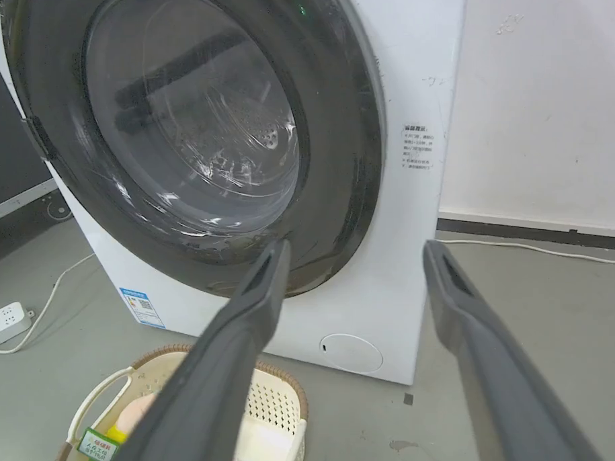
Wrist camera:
How much distance separates the camera from the point at <400, 146>?
A. 75.7 cm B. 35.1 cm
Answer:
B.
Compute the depth of the point at <503, 243> in camera coordinates.
A. 86.8 cm B. 46.4 cm C. 162.2 cm
Answer:
A.
What's the range from the camera to the door @ <344, 159>?
A. 71.2 cm B. 33.8 cm
Answer:
B.
Give the range difference of the point at <568, 127> relative to the point at <54, 447>.
A. 4.8 cm B. 10.1 cm C. 21.3 cm D. 44.9 cm
Answer:
B.
What's the camera depth reading for the point at <581, 222>?
A. 30.8 cm B. 77.2 cm C. 48.8 cm D. 122.3 cm
Answer:
B.
